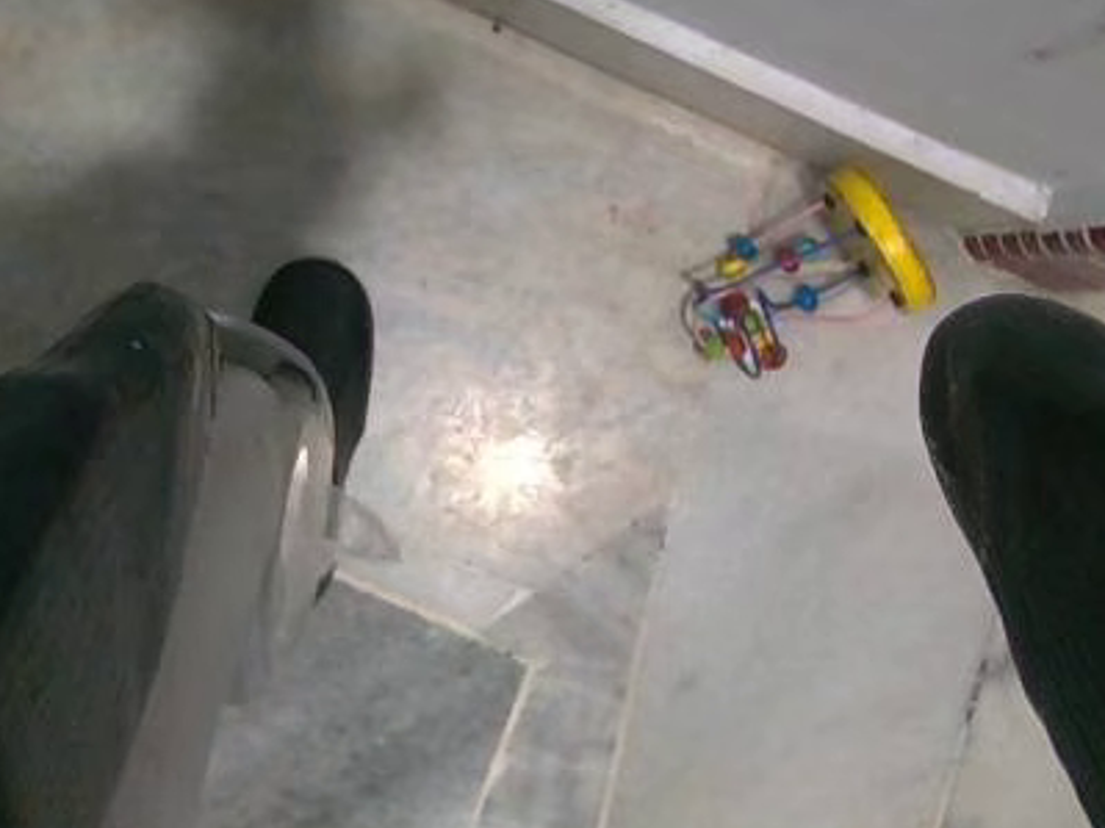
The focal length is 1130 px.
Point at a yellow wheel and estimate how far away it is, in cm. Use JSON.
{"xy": [854, 198], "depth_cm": 58.3}
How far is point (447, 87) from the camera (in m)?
0.65
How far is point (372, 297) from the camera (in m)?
0.64
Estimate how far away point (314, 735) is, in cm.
64.1
